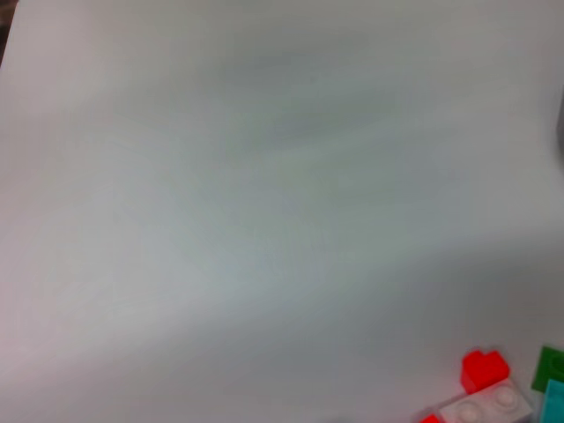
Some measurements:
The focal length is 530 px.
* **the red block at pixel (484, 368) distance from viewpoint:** 21.4 cm
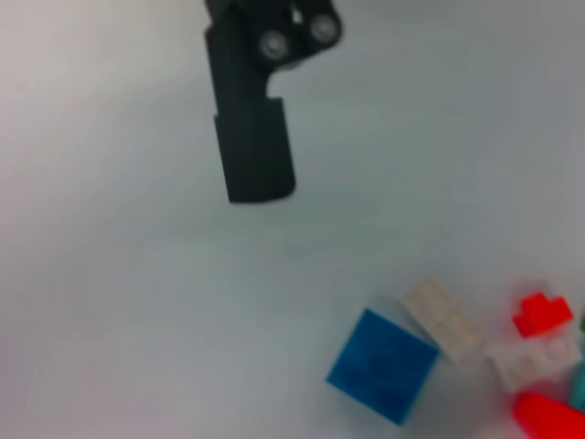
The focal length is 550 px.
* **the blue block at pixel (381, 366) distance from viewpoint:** 21.1 cm
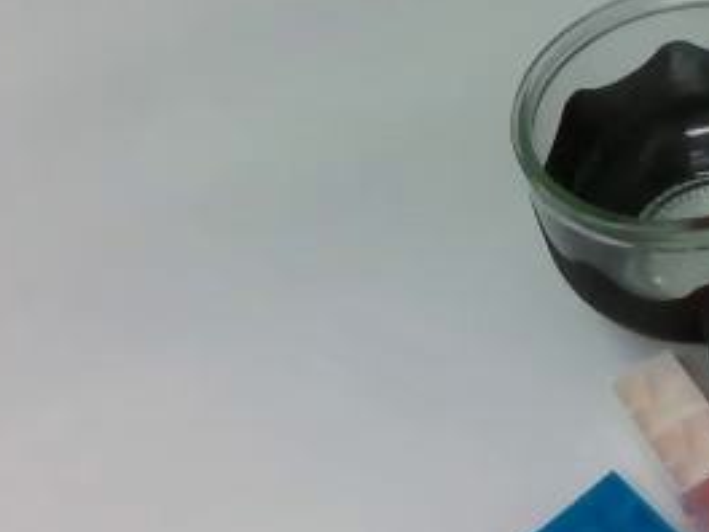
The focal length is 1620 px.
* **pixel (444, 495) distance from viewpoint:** 36.0 cm
